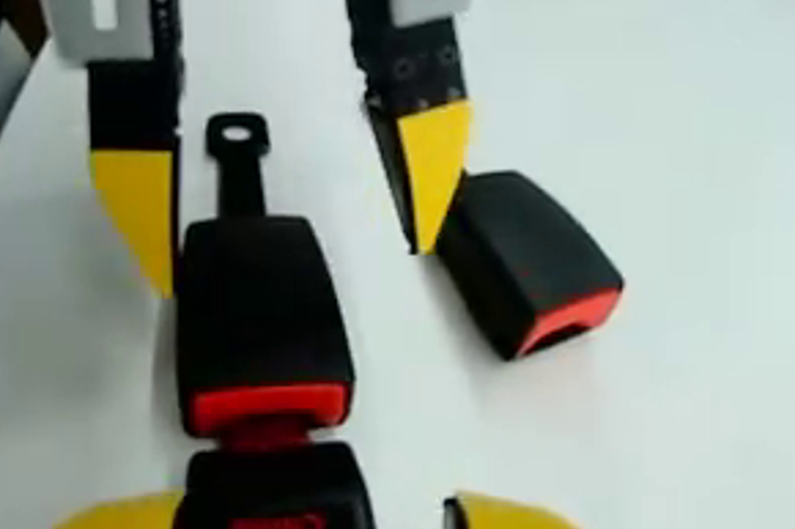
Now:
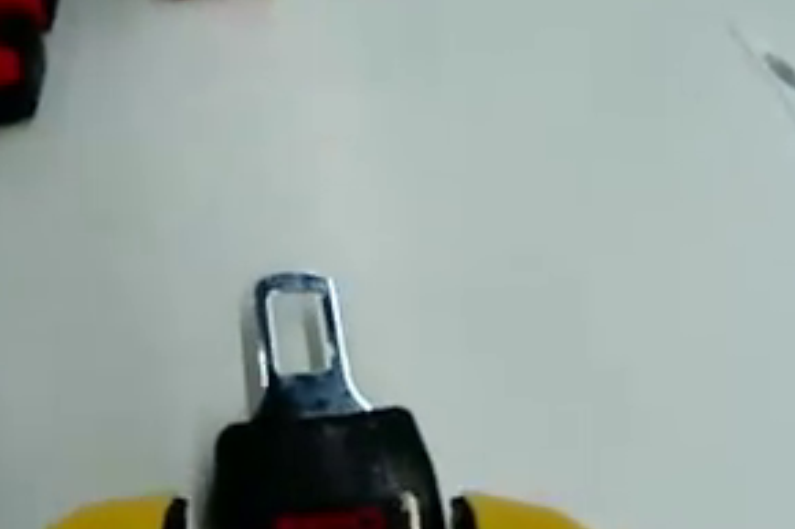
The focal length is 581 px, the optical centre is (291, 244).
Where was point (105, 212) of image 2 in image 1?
out of view
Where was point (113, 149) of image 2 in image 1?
out of view
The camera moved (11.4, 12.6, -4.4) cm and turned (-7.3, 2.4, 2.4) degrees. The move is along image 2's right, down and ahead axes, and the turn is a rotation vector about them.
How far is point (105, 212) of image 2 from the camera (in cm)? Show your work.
Same point in image 1: out of view, so can't triangulate
Depth ≈ 18.2 cm
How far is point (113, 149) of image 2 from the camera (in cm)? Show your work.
Same point in image 1: out of view, so can't triangulate
Depth ≈ 19.7 cm
